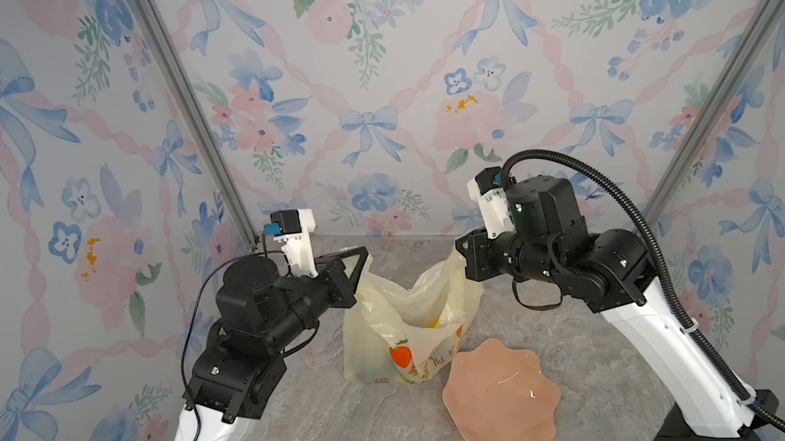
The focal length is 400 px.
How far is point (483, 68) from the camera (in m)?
0.908
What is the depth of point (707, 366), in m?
0.417
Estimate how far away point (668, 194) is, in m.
1.118
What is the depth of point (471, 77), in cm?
92.4
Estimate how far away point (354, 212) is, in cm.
121.8
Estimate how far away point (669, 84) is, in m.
0.930
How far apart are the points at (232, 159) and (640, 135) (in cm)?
105.9
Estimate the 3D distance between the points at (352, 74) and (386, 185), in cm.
30.9
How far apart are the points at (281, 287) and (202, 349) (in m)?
0.702
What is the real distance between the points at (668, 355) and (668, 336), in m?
0.024
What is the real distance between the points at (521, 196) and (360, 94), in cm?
65.8
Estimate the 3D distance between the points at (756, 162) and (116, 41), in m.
1.278
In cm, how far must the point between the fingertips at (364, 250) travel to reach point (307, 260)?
10.9
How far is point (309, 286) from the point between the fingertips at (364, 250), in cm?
12.0
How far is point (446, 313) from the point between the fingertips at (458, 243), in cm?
16.3
